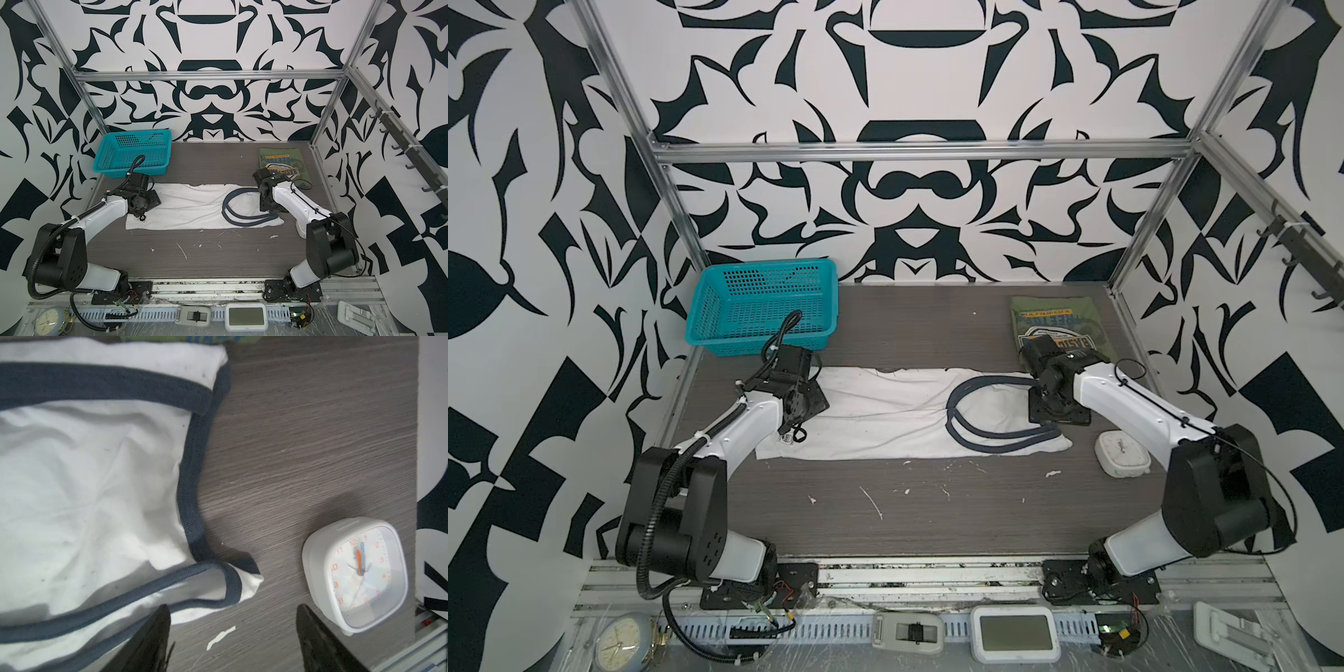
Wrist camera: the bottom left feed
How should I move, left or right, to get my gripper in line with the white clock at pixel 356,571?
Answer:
From what I can see, right.
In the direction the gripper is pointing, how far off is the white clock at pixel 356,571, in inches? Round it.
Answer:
3 inches from the fingertips.
